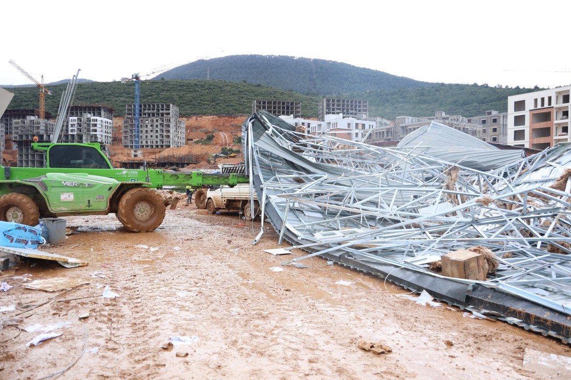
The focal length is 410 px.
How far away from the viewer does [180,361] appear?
3.44 meters

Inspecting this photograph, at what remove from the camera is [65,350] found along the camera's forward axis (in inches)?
143

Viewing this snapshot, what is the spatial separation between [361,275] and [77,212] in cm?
708

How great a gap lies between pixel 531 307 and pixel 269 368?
305cm

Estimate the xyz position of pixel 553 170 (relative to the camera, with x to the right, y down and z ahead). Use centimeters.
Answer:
(641, -47, 980)

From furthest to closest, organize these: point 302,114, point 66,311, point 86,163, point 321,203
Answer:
point 302,114 > point 86,163 > point 321,203 > point 66,311

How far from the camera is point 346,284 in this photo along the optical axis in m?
6.17

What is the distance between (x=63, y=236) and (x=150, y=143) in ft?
150

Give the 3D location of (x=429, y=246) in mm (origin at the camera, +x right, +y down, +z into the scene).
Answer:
(2377, 930, 6736)

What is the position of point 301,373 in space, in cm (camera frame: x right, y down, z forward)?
(13, 148, 328)

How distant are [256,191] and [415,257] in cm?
516

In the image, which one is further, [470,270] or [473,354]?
[470,270]

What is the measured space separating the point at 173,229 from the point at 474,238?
320 inches

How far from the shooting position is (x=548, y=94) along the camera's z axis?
42.8 m

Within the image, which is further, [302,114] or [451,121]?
[302,114]

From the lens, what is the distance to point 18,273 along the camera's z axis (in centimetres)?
642

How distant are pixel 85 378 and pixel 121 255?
5.12 metres

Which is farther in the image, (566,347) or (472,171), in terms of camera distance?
(472,171)

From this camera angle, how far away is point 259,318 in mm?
4563

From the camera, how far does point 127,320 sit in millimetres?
4431

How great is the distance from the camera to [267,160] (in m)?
11.9

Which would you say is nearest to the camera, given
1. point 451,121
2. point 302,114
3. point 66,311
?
point 66,311

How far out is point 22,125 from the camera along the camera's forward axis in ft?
151
